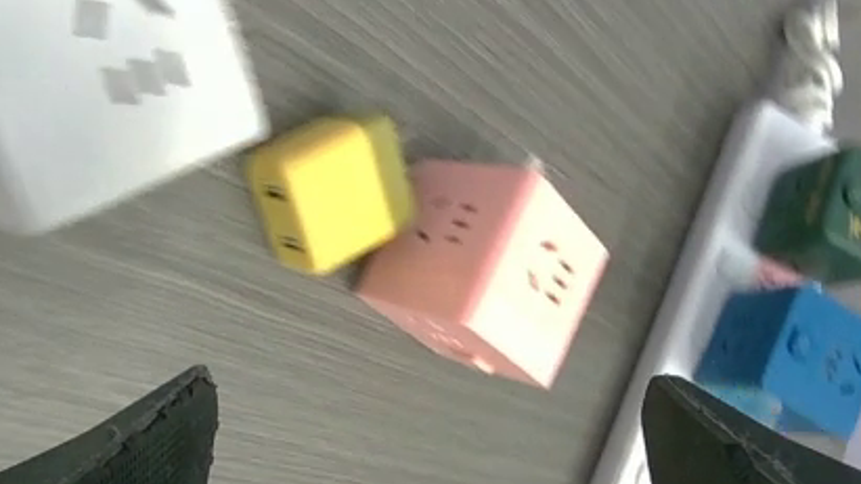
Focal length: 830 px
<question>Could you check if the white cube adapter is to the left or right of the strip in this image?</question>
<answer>left</answer>
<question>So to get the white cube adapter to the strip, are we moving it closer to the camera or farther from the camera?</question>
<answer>farther</answer>
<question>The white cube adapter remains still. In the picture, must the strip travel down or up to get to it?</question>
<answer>up</answer>
